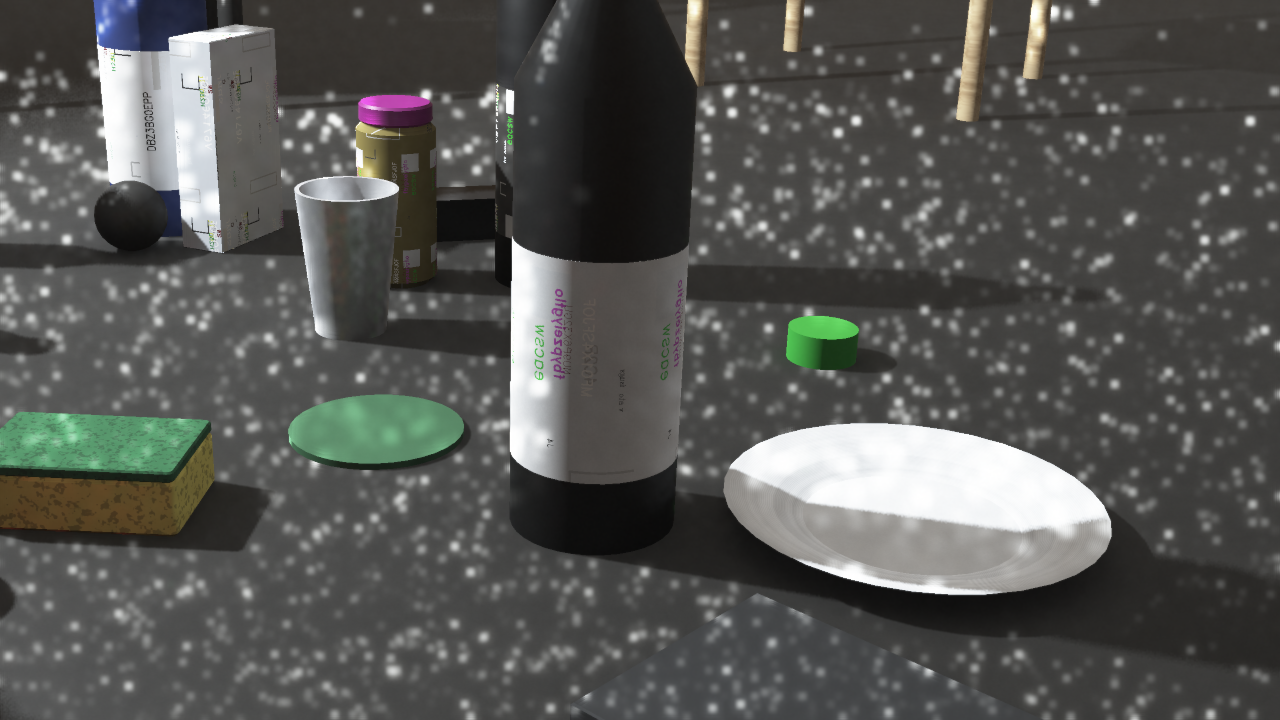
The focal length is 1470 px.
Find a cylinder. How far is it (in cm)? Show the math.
Location: (822, 342)
Edge pixels: (787, 340), (856, 345)
Span in the image = √((856 − 787)² + (345 − 340)²) = 69 px
Actual span ≈ 4.7 cm
Distance from the camera = focal length × actual span ÷ span in the image = 1470 × 4.7 ÷ 69 = 100.1 cm
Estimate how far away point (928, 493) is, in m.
0.824
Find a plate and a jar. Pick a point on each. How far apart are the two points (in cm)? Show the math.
Plate: at (917, 508), depth ≈ 80.5 cm
Jar: at (410, 165), depth ≈ 110.1 cm
Offset in the image plane ≈ 39.4 cm
Depth offset = 110.1 − 80.5 = 29.6 cm
Total distance = √(offset in the image plane² + depth offset²) = √(39.4² + 29.6²) = 49.3 cm
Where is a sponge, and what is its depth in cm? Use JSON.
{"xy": [103, 473], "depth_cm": 73.6}
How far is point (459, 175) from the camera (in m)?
1.484
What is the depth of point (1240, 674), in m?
0.668
